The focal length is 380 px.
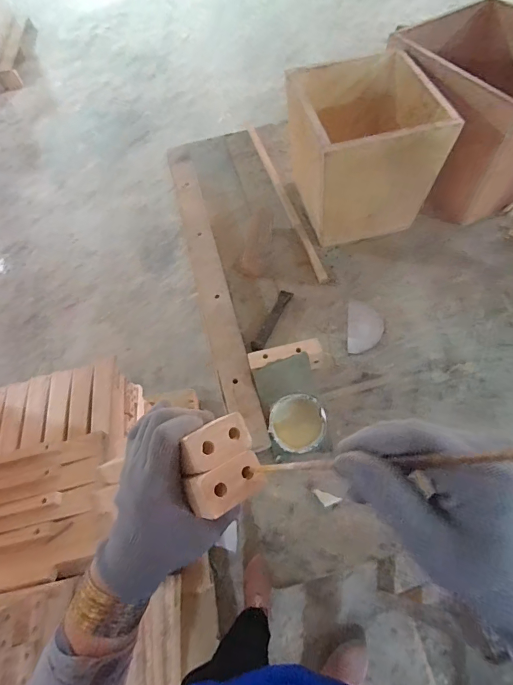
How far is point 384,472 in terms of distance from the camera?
18.2 centimetres

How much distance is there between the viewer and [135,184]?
2.281 m

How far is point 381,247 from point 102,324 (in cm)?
136.1

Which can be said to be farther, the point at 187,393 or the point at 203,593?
the point at 187,393

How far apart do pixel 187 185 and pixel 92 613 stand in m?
0.825

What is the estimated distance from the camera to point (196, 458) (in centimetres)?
26.4

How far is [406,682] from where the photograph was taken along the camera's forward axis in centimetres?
102.4

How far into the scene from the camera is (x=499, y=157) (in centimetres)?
67.1

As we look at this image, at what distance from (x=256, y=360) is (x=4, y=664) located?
0.476 metres

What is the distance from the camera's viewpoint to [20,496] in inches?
26.46

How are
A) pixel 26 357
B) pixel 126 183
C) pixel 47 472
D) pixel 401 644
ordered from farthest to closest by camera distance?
pixel 126 183 → pixel 26 357 → pixel 401 644 → pixel 47 472

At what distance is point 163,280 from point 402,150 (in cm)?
135.7

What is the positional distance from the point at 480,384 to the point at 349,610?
88.7 cm

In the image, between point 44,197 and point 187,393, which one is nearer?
point 187,393

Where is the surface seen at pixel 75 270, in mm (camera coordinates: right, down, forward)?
(-922, -366, 1938)

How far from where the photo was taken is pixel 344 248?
794 mm

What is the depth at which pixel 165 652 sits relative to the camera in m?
0.916

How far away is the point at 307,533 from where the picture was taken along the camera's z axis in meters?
0.539

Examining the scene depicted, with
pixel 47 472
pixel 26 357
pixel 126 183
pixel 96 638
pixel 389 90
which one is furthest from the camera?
pixel 126 183

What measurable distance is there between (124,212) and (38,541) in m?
1.942

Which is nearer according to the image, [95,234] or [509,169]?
[509,169]

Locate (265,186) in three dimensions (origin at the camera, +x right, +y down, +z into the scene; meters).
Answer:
(0.022, -0.366, 0.892)

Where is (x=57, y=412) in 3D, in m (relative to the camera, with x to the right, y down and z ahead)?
(-0.418, 0.147, 0.799)
